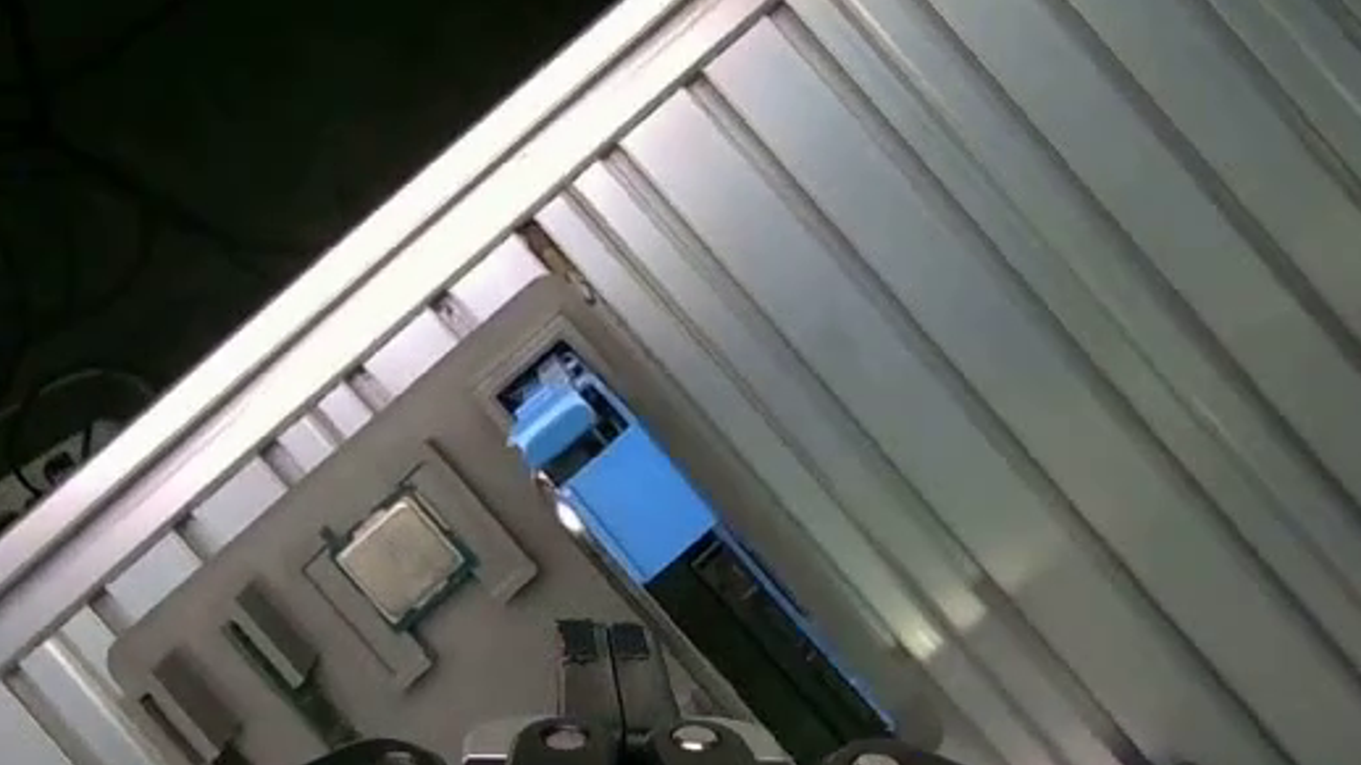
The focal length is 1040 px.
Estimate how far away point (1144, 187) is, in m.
0.376
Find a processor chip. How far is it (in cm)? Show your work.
Pixel: (400, 556)
Edges: (368, 521), (433, 597)
Span in pixels = sqrt((433 - 368)**2 + (597 - 521)**2) = 100 px
True span ~ 3.4 cm
Distance = focal length * true span / span in pixels = 1040 * 3.4 / 100 = 35.4 cm
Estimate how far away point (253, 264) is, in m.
1.192
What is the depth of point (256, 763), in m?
0.354
